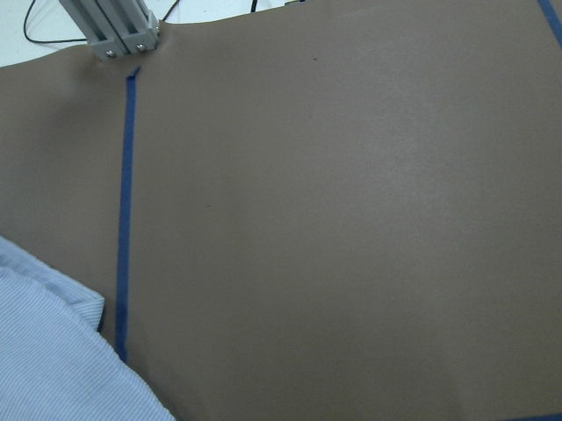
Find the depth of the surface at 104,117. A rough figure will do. 399 millimetres
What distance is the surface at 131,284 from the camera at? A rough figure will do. 324 millimetres
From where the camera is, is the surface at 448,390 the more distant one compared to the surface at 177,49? no
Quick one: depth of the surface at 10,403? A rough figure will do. 295 millimetres
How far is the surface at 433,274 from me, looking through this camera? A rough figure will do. 291 millimetres
